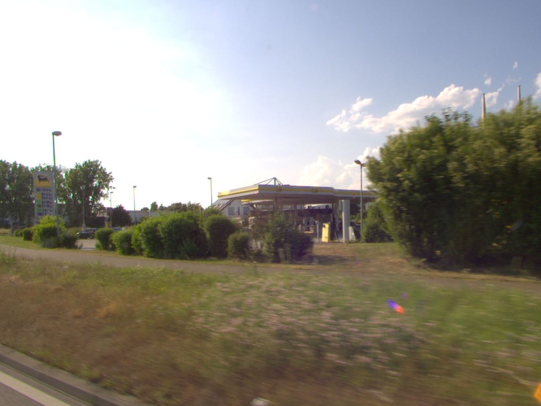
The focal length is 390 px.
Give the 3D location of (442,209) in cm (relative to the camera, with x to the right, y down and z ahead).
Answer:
(448, 15, 978)

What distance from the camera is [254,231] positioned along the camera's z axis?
14584 millimetres

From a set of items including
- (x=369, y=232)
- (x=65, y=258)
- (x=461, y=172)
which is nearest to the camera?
(x=461, y=172)

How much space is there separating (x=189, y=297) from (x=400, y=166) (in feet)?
20.8

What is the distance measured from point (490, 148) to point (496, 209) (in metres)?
1.41

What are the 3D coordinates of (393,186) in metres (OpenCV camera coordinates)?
(3.30, -0.42, 10.26)

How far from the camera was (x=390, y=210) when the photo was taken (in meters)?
11.0

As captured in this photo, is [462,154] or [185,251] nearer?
[462,154]

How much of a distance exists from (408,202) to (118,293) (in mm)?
7391

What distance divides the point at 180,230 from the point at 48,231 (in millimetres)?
17907

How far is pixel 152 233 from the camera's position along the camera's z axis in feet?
56.6

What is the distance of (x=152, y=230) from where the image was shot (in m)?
17.2

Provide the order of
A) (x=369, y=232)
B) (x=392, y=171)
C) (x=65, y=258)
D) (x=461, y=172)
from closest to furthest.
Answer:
(x=461, y=172), (x=392, y=171), (x=65, y=258), (x=369, y=232)

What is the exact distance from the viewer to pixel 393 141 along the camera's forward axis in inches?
423

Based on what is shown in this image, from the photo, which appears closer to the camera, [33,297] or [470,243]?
[33,297]

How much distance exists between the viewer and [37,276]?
11.1 metres

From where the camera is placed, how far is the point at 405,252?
11.5 meters

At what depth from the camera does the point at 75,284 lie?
967cm

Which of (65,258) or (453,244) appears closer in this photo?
(453,244)

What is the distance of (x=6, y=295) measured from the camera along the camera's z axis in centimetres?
816

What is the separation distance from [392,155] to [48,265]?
1172cm

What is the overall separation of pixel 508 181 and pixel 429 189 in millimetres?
1914

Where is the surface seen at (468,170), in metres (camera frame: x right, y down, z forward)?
(4.51, -0.71, 8.58)
